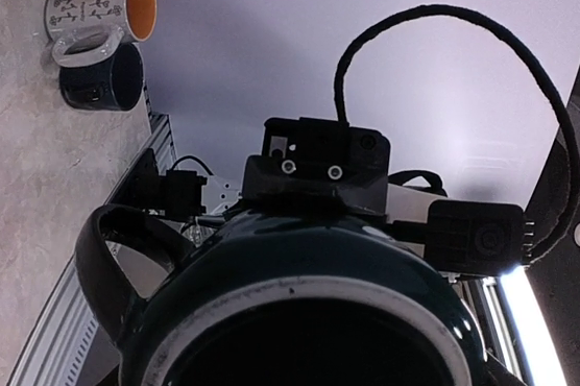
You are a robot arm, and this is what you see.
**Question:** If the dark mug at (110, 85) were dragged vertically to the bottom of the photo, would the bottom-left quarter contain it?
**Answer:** yes

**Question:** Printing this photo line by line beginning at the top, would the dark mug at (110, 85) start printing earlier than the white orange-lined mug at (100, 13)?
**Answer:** no

